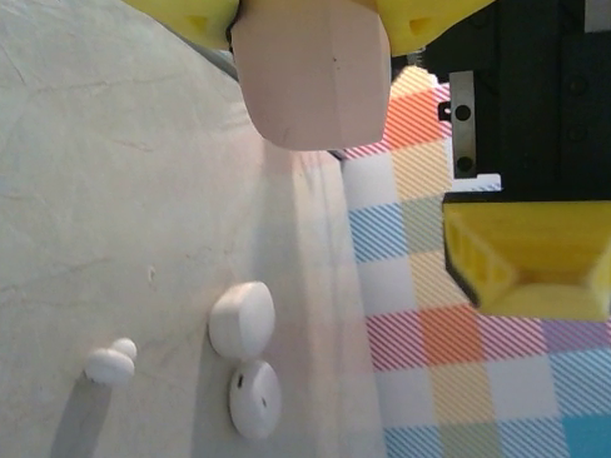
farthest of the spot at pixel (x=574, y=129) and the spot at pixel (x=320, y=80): spot at pixel (x=574, y=129)
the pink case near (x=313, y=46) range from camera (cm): 7.9
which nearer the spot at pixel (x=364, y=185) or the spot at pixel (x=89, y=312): spot at pixel (x=89, y=312)
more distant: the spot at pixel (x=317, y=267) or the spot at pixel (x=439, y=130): spot at pixel (x=439, y=130)
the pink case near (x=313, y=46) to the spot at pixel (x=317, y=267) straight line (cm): 48.4
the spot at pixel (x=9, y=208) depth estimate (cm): 18.8
